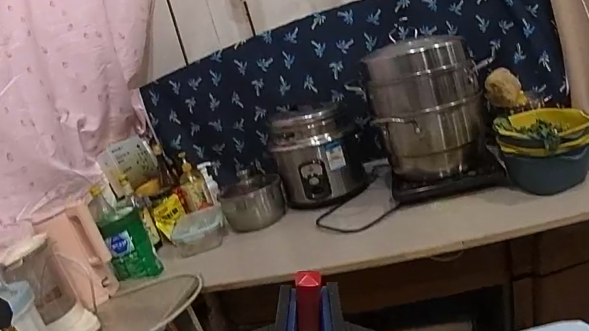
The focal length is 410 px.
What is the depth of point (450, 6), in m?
1.080
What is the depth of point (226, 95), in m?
1.329
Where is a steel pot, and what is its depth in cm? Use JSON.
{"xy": [250, 203], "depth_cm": 107.9}
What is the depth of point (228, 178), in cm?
148.6
